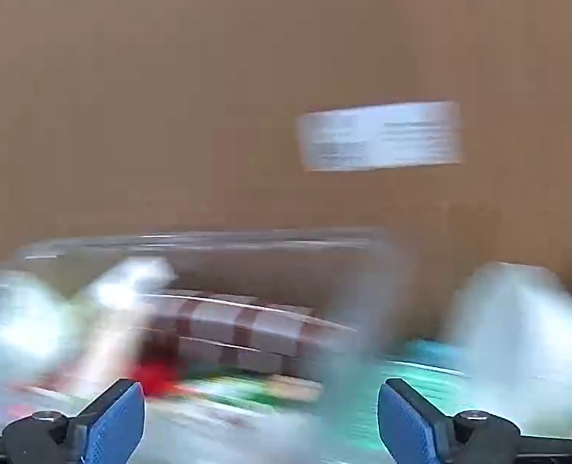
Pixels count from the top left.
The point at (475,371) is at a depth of 35.6 cm.
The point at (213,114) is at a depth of 39.1 cm.
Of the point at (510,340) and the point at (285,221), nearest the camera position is the point at (510,340).
